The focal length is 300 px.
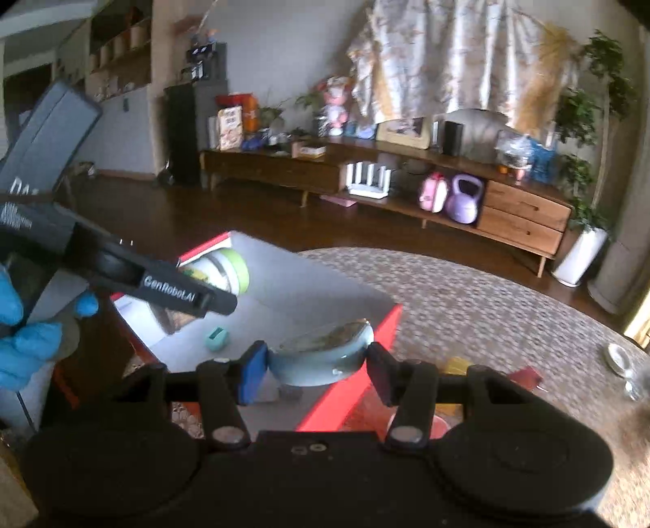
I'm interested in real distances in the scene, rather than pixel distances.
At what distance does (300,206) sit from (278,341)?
5.576 feet

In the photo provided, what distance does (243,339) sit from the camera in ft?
1.328

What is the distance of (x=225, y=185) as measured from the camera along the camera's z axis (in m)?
2.360

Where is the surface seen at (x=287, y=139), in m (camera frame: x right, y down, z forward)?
(-0.211, -0.922, 1.870)

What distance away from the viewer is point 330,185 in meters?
1.781

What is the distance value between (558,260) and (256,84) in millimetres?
2408

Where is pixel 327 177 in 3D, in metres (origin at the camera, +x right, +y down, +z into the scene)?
(0.047, -0.605, 1.761)

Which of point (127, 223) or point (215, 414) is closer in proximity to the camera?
point (215, 414)

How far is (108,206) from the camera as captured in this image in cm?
212.1

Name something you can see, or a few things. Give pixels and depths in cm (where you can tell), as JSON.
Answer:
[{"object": "blue glove", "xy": [24, 336]}, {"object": "pale blue tin", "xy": [321, 359], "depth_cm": 12.2}]

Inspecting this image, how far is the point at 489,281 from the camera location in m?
0.538

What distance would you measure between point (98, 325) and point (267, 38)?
7.096 ft

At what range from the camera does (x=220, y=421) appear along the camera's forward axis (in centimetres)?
6.1

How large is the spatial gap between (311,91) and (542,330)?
2.005 metres

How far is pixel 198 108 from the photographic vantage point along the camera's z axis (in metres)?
1.895

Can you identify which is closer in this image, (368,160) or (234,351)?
(234,351)

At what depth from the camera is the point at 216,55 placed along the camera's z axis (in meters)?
1.850

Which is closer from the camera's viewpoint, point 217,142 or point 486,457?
point 486,457
